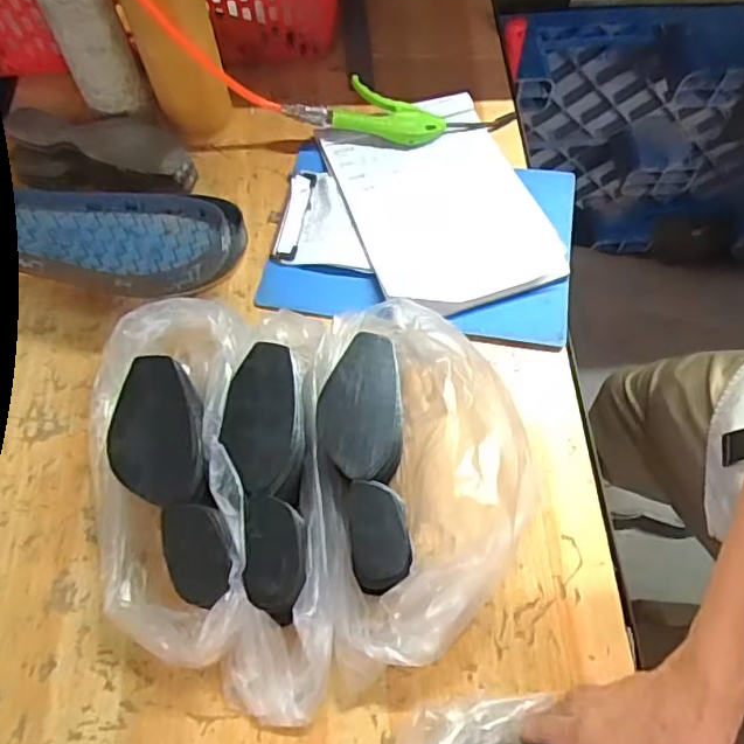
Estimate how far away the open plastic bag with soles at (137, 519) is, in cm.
53.5
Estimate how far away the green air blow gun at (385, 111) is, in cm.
75.5
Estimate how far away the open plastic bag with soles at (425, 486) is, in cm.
54.5
